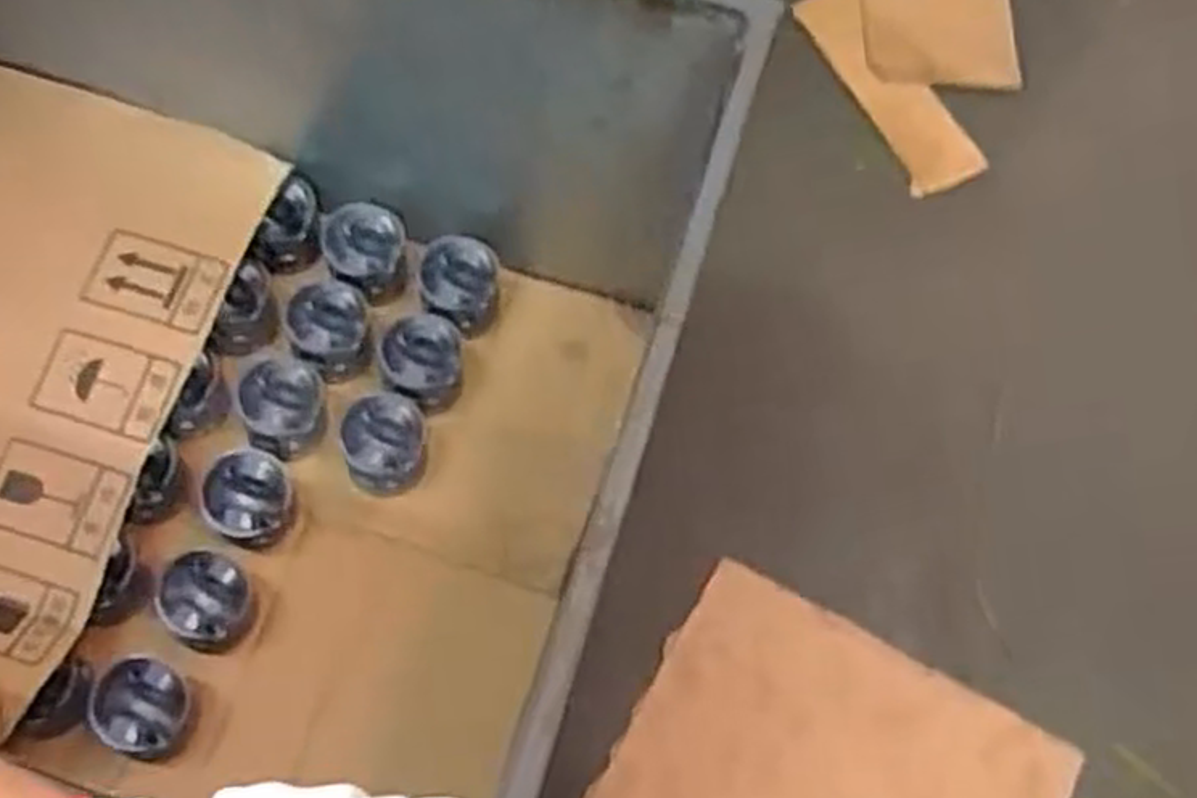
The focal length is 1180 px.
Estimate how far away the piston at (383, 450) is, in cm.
125.4
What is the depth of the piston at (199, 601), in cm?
118.7
